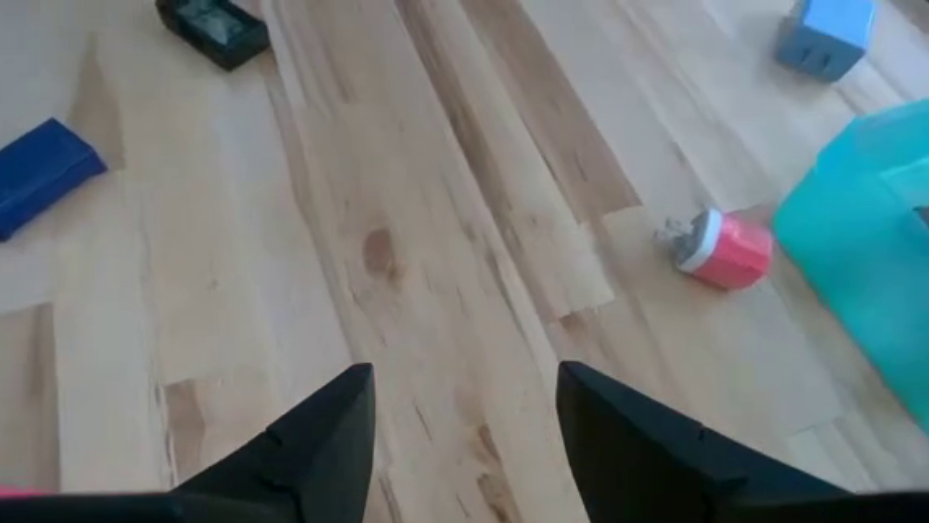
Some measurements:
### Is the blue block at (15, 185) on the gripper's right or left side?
left

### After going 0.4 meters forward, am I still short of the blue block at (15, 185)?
No

